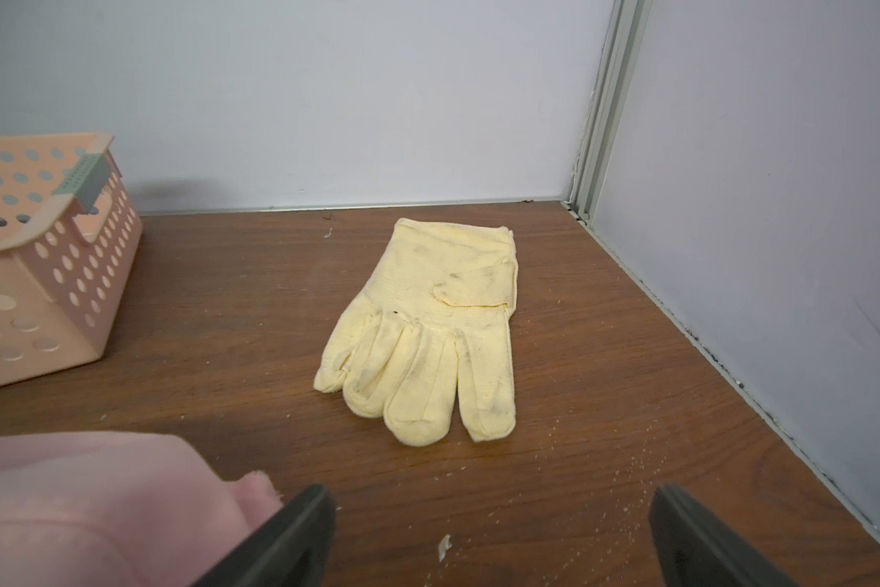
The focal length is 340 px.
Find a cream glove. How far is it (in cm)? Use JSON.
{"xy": [437, 327], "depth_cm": 26.6}
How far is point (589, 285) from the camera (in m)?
0.353
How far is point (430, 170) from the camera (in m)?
0.448
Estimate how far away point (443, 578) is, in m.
0.154
